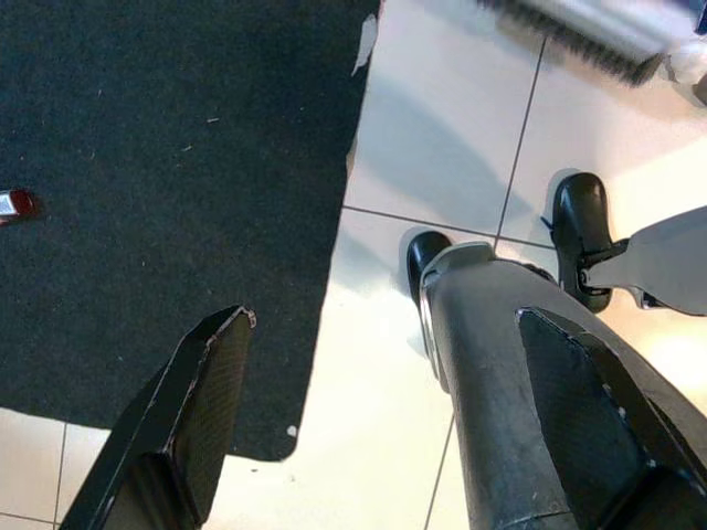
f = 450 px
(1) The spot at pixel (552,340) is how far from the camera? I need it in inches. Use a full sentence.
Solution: From the viewpoint of this photo, the spot at pixel (552,340) is 3.7in away.
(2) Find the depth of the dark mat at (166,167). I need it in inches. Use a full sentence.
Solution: From the lens, the dark mat at (166,167) is about 23.8in away.
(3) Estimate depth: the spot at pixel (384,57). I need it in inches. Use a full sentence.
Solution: Relative to the camera, the spot at pixel (384,57) sits at a depth of 22.9in.
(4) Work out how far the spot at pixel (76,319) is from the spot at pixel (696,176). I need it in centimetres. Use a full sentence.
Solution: The direct distance between the spot at pixel (76,319) and the spot at pixel (696,176) works out to 88.0cm.
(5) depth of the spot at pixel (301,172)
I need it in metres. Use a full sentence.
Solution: The spot at pixel (301,172) sits 0.598m from the camera.
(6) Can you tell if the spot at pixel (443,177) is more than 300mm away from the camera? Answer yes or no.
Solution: yes
